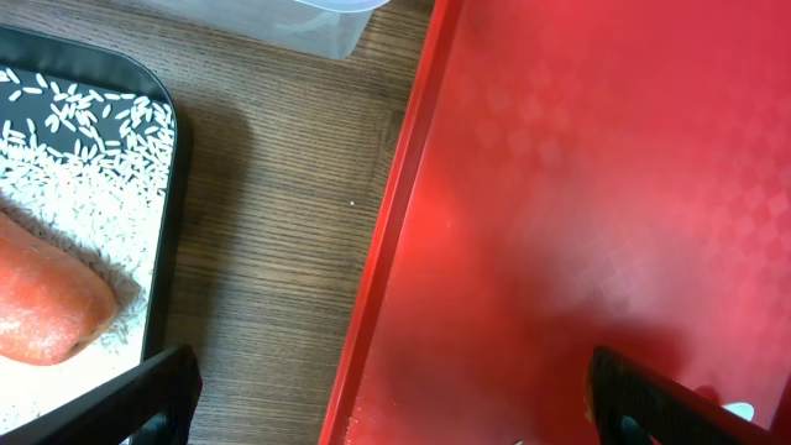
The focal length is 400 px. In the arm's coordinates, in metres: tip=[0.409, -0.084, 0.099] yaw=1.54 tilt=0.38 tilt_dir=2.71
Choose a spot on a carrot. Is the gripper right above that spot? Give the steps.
Carrot: at (58, 304)
Going straight down, the gripper lands at: (361, 268)
Gap right in the picture ≈ -0.115 m
Gap up in the picture ≈ -0.004 m
Picture right, in the arm's axes = (cos(yaw), sin(yaw)) = (cos(1.54), sin(1.54)) = (0.031, 1.000)
Picture up, in the arm's axes = (-sin(yaw), cos(yaw)) = (-1.000, 0.031)
Move = gap right × picture right + gap up × picture up = -0.115 × (0.031, 1.000) + (-0.004) × (-1.000, 0.031) = (0.000, -0.115) m
Goal = tip + move = (0.409, -0.084) + (0.000, -0.115) = (0.409, -0.199) m
Length of the move = √(0.000² + (-0.115)²) = 0.115 m
Lined up (within 0.02 m)? 0.115 ≥ 0.02, so no
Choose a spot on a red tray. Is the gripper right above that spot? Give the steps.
Red tray: at (583, 226)
Going straight down, the gripper lands at: (361, 268)
Gap right in the picture ≈ 0.120 m
Gap up in the picture ≈ 0.020 m
Picture right, in the arm's axes = (cos(yaw), sin(yaw)) = (cos(1.54), sin(1.54)) = (0.031, 1.000)
Picture up, in the arm's axes = (-sin(yaw), cos(yaw)) = (-1.000, 0.031)
Move = gap right × picture right + gap up × picture up = 0.120 × (0.031, 1.000) + 0.020 × (-1.000, 0.031) = (-0.016, 0.121) m
Goal = tip + move = (0.409, -0.084) + (-0.016, 0.121) = (0.393, 0.037) m
Length of the move = √((-0.016)² + 0.121²) = 0.122 m
Lined up (within 0.02 m)? 0.122 ≥ 0.02, so no
